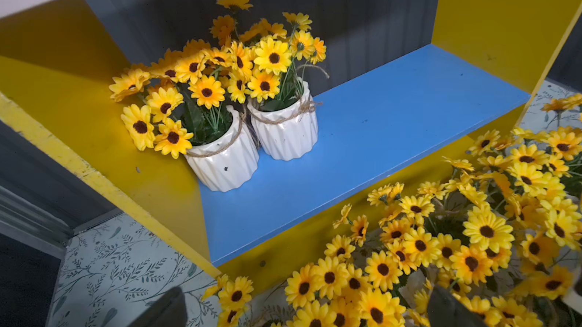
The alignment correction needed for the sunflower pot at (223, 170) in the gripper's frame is 105 mm to the left and 68 mm down.
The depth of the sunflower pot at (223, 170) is 317 mm.
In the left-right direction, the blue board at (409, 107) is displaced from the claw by 161 mm to the right.
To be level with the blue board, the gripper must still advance 311 mm.
